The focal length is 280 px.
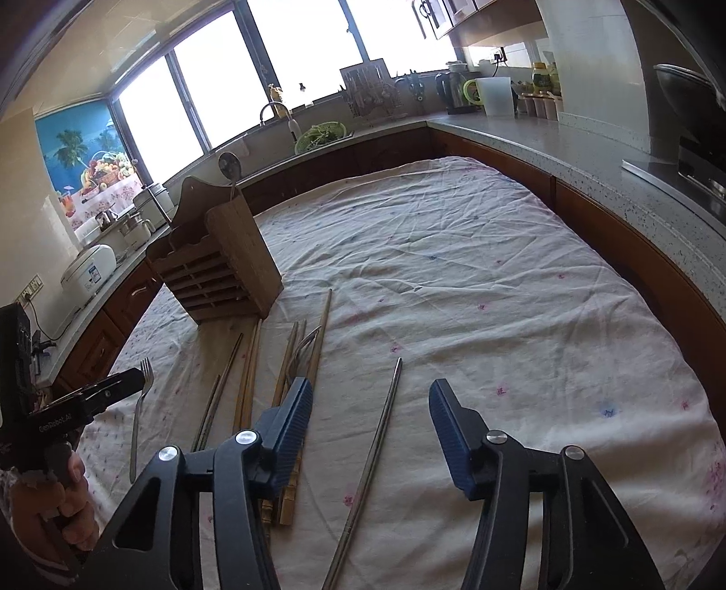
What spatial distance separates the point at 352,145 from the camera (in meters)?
1.102

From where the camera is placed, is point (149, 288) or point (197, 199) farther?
point (149, 288)

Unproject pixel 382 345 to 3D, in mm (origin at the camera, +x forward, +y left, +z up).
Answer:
(229, -11, -28)

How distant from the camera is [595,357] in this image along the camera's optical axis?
0.151 meters

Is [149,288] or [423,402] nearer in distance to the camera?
[423,402]

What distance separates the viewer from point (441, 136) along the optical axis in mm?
903

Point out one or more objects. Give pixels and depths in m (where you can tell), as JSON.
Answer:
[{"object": "rice cooker", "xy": [91, 267]}, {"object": "single metal chopstick", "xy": [376, 449], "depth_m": 0.163}, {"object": "slatted wooden utensil holder", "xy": [218, 263], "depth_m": 0.267}, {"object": "floral tablecloth", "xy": [499, 272], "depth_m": 0.246}]

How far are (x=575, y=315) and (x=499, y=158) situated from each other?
1.610 feet

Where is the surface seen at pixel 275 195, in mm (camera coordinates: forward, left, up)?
(1247, 464, 572)

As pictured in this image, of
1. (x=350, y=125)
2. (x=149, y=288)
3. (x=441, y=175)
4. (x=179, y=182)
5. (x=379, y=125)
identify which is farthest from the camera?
(x=179, y=182)

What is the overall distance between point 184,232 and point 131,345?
12.73 inches

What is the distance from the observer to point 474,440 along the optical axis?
0.074 metres

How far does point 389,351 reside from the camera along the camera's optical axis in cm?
22.2

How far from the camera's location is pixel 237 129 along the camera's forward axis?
62.05 inches

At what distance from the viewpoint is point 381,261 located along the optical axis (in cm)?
32.1

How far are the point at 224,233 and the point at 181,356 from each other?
178mm

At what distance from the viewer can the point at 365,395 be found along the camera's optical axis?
0.197m

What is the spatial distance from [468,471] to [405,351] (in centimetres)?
14.9
